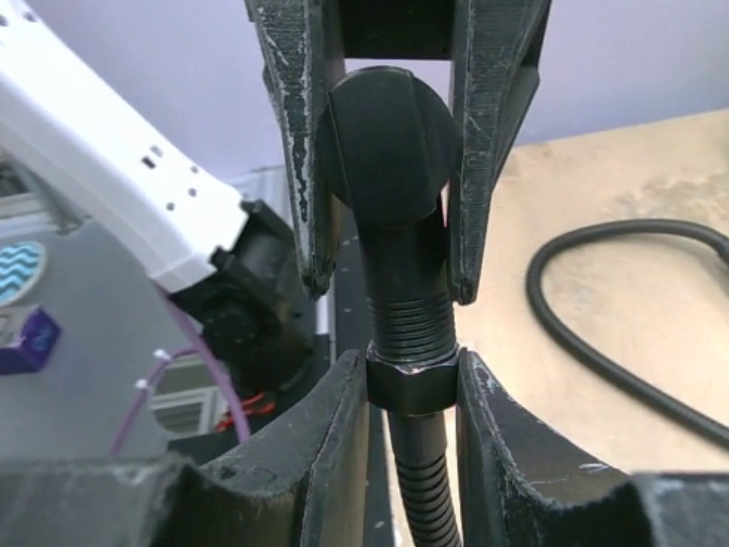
Operator: Out of the black threaded fitting at (385, 150) and the hose nut at (410, 382), which one is the farther away?
Robot: hose nut
Operator: Out of pixel (462, 78) and pixel (121, 480), which one is the farther away?
Robot: pixel (462, 78)
Operator: Out of pixel (137, 381) and pixel (576, 57), which one is the farther away?
Robot: pixel (576, 57)
Operator: Out of pixel (645, 311) and pixel (481, 464), which one is the farther away?
Robot: pixel (645, 311)
Operator: How far away from the viewer does pixel (607, 100) sit? [millimeters]
Robot: 650
